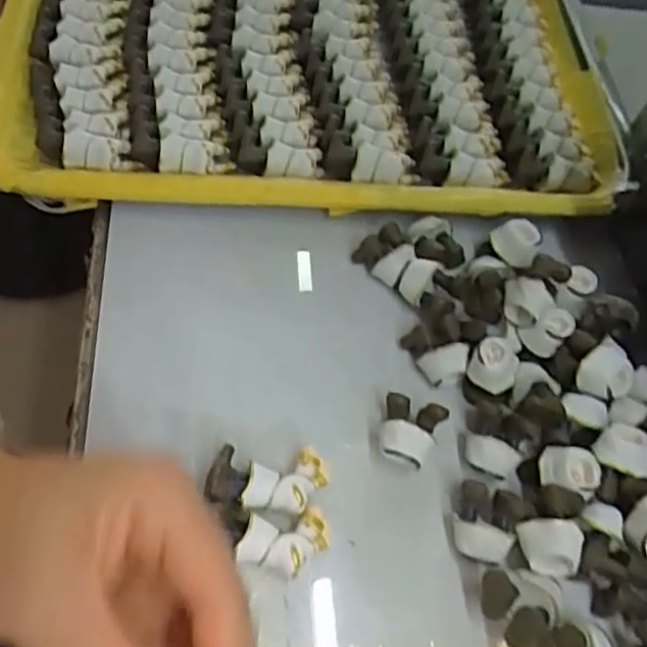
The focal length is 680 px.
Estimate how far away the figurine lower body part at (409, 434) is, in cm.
27.8
